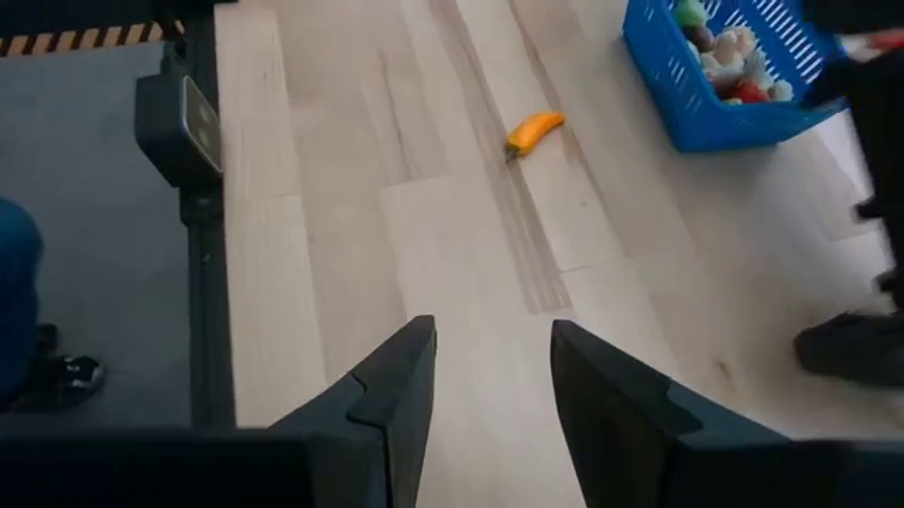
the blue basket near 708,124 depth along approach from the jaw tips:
21 cm
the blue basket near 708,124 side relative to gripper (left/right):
Right
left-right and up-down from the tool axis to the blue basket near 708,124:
15 cm right, 3 cm up
